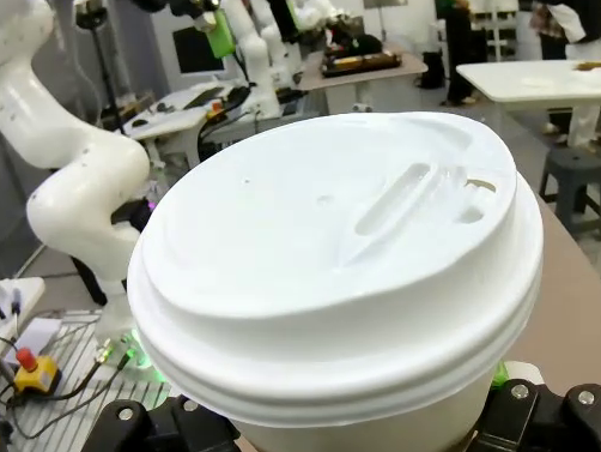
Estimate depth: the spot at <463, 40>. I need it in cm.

381.6 cm.

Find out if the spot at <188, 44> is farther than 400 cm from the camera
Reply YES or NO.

NO.

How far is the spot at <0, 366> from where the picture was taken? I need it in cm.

73.4 cm.

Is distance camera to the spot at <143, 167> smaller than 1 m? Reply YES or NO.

YES.

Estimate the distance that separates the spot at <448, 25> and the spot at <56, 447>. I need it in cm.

437.1 cm.

